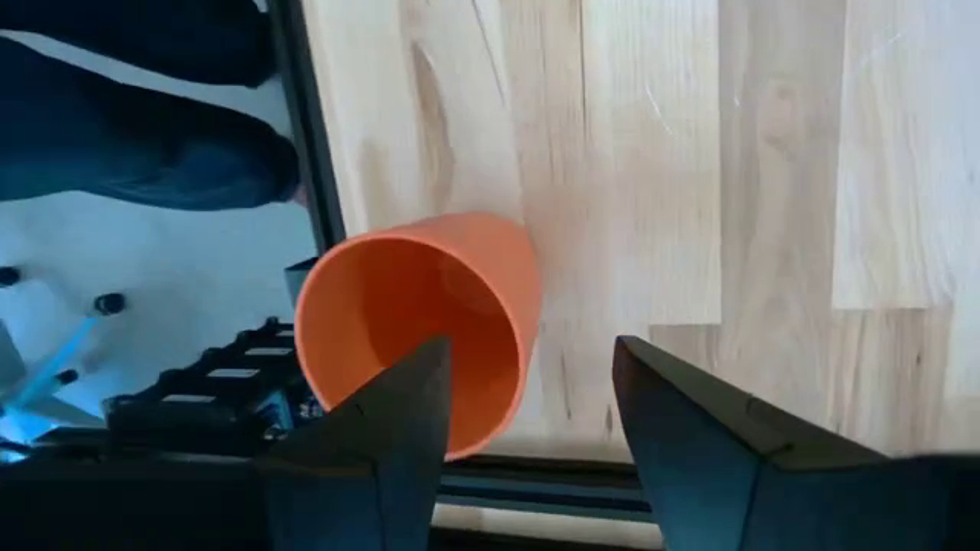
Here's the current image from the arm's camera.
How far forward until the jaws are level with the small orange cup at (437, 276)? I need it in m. 0.138
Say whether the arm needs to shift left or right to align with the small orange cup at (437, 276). left
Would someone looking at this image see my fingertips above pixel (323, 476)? yes
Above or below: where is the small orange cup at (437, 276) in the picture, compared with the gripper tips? above
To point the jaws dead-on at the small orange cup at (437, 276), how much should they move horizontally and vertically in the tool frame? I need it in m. 0.037 to the left, then 0.031 down
